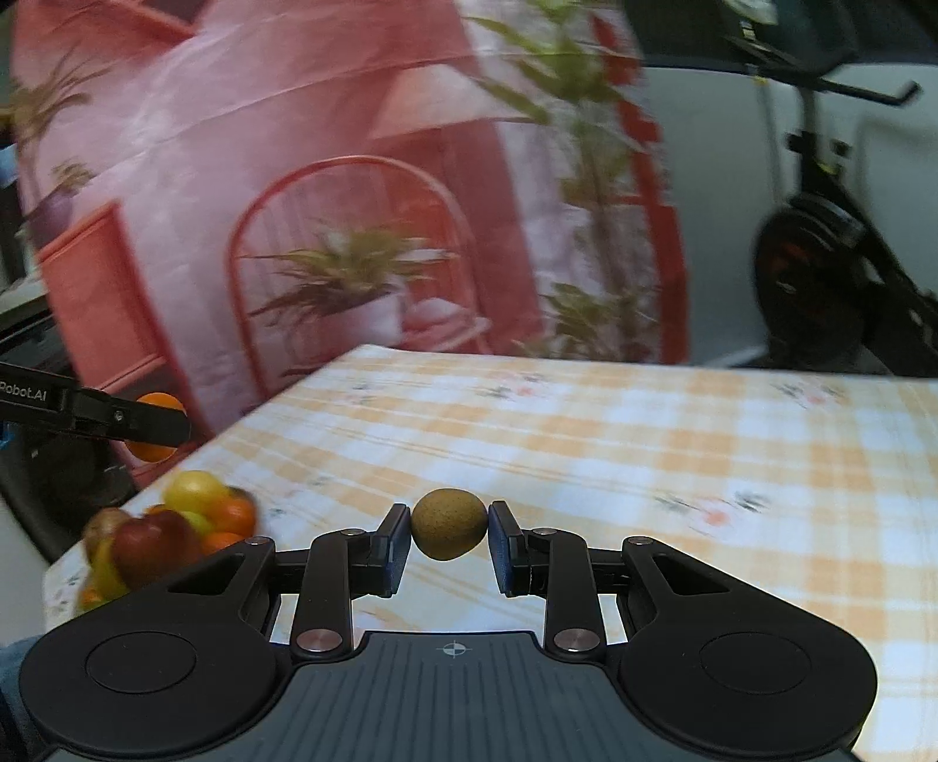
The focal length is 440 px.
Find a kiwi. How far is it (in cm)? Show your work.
Position in the image: (449, 523)
Endpoints: (449, 487), (449, 560)
Size in pixels = 560 - 487 = 73 px
True size ≈ 2.4 cm
Depth = focal length * true size / size in pixels = 440 * 2.4 / 73 = 14.5 cm
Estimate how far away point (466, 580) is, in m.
0.225
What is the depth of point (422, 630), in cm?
20.1
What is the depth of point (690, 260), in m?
1.151
